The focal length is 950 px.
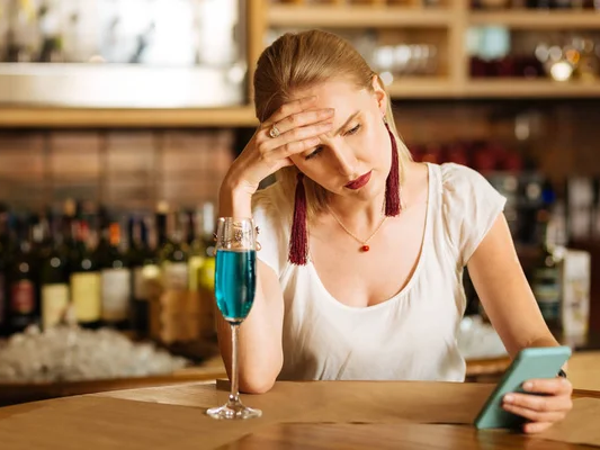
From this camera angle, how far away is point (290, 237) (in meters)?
1.77

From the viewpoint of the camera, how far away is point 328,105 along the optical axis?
1580 mm

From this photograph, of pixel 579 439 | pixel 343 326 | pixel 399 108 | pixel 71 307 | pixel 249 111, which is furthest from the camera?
pixel 399 108

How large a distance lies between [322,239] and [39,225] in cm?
144

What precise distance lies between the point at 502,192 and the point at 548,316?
138 cm

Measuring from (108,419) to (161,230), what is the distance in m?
1.75

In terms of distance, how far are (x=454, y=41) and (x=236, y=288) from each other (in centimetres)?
272

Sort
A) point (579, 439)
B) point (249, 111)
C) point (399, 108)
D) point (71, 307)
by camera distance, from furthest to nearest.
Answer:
point (399, 108) → point (249, 111) → point (71, 307) → point (579, 439)

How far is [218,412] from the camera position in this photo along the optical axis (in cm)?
131

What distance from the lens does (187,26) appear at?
3295 millimetres

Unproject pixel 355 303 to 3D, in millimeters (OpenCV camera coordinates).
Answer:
(102, 145, 1767)

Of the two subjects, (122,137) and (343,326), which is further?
(122,137)

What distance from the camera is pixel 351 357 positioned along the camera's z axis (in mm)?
1724

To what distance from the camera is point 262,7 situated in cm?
334

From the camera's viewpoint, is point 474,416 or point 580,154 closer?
point 474,416

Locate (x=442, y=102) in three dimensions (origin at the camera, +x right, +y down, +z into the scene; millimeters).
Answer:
(642, -548, 4280)

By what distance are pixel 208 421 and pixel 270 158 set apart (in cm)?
47

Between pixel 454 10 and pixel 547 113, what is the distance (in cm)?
90

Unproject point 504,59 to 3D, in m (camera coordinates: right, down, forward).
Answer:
(0.86, -0.69, 3.99)

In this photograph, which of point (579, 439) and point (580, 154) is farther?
point (580, 154)

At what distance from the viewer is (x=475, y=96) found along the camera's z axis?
386 centimetres

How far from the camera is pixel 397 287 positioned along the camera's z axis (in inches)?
70.4

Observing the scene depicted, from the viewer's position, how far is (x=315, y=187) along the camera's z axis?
71.9 inches
